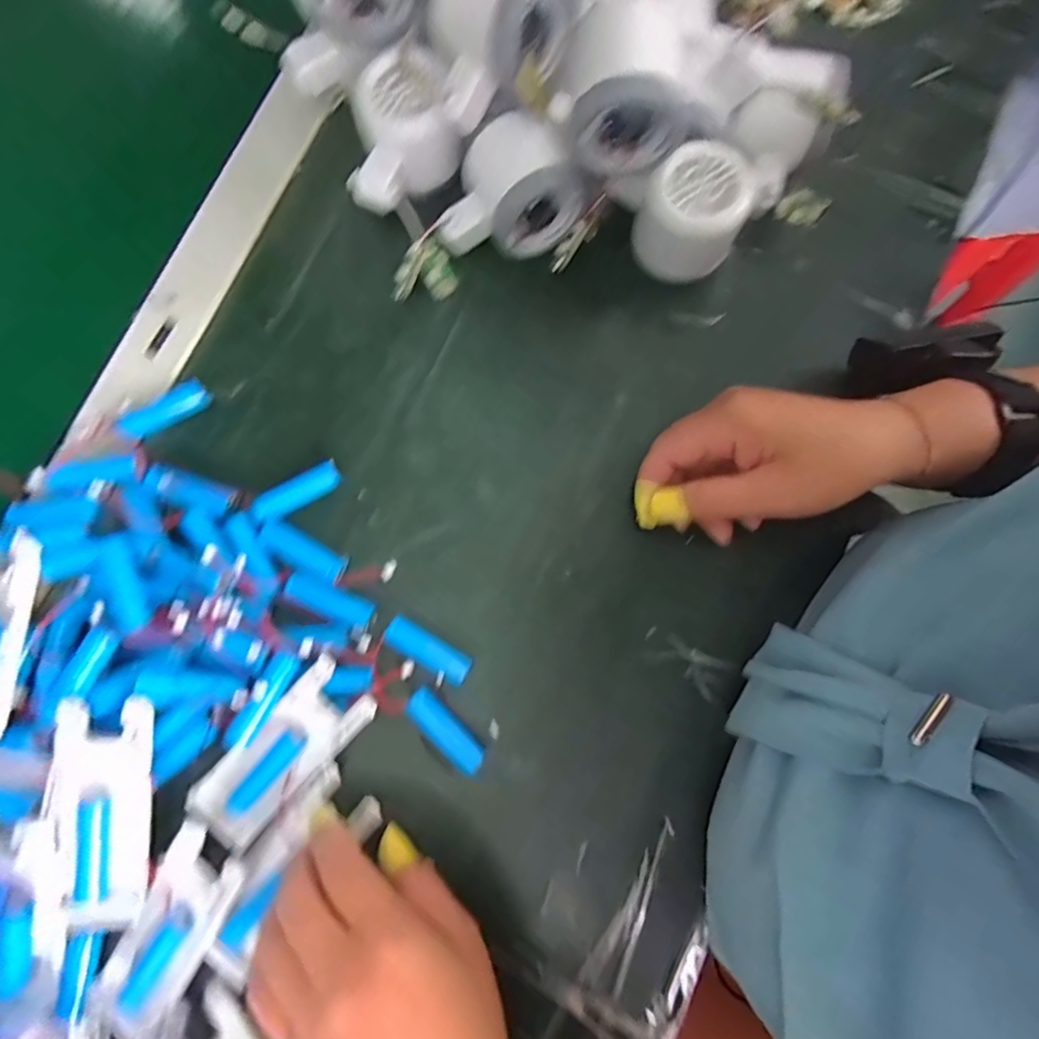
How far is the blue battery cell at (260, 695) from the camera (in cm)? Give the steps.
Edges: (291, 652), (233, 748)
Real size ≈ 5.8 cm
Size in pixels = √((291 − 233)² + (748 − 652)²) = 112 px
Focal length ≈ 560 px
Distance from the camera = focal length × real size ÷ size in pixels = 560 × 5.8 ÷ 112 = 29.0 cm
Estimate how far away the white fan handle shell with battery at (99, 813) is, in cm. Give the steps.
Edges: (130, 699), (118, 929)
Real size ≈ 11.4 cm
Size in pixels = √((130 − 118)² + (929 − 699)²) = 230 px
Distance from the camera = focal length × real size ÷ size in pixels = 560 × 11.4 ÷ 230 = 27.8 cm
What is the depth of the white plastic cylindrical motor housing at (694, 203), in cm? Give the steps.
Edges: (728, 145), (654, 279)
Real size ≈ 9.0 cm
Size in pixels = √((728 − 654)² + (279 − 145)²) = 153 px
Distance from the camera = focal length × real size ÷ size in pixels = 560 × 9.0 ÷ 153 = 32.9 cm
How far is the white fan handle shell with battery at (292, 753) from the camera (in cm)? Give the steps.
Edges: (334, 665), (188, 816)
Real size ≈ 10.9 cm
Size in pixels = √((334 − 188)² + (816 − 665)²) = 210 px
Distance from the camera = focal length × real size ÷ size in pixels = 560 × 10.9 ÷ 210 = 29.1 cm
